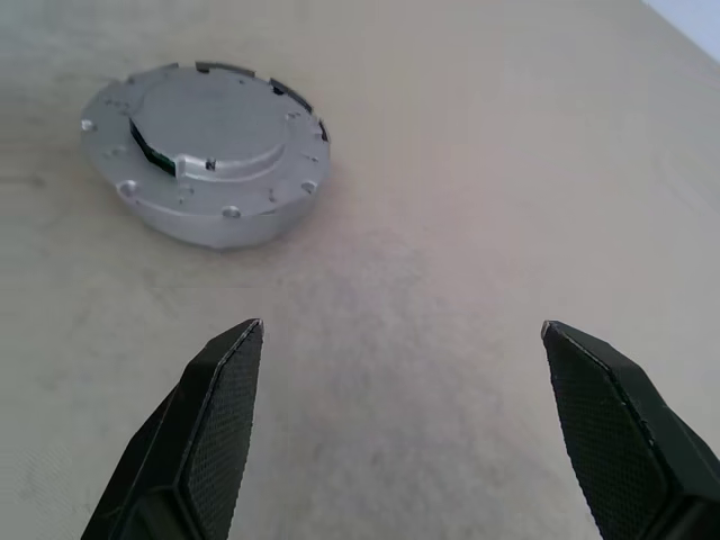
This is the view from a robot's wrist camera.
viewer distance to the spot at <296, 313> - 177 millimetres
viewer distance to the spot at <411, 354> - 178 millimetres
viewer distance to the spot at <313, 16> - 314 millimetres
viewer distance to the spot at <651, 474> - 64 millimetres
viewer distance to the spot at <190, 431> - 67 millimetres
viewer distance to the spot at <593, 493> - 79 millimetres
